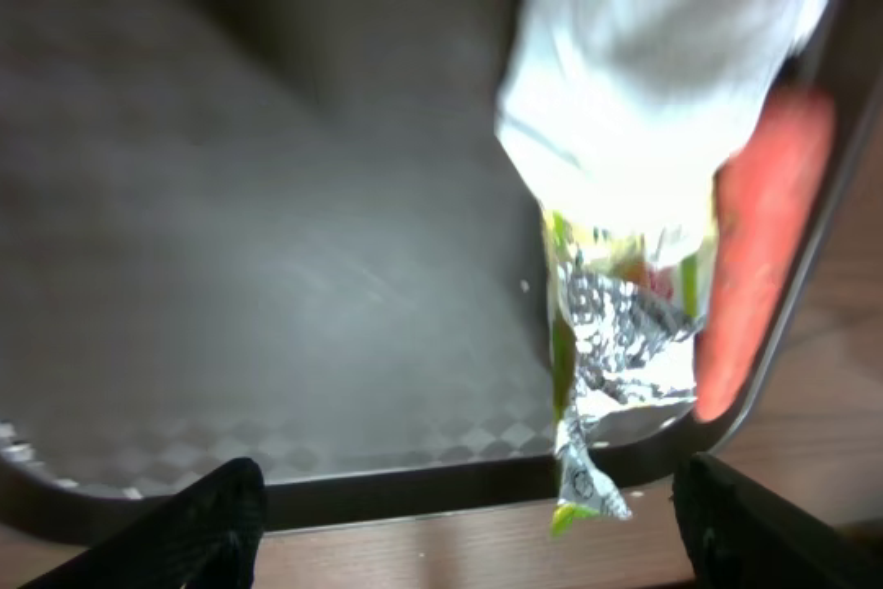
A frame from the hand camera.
* **the black tray at (244,280) fingertip range (centimeters):** 11.0
* **axial distance tip to the carrot at (770,177) (centimeters):** 8.0
* **the carrot at (770,177) left-right offset relative to the gripper (centimeters):** 8.6 right
* **Up or down in image to aim the fingers at the carrot at (770,177):** up
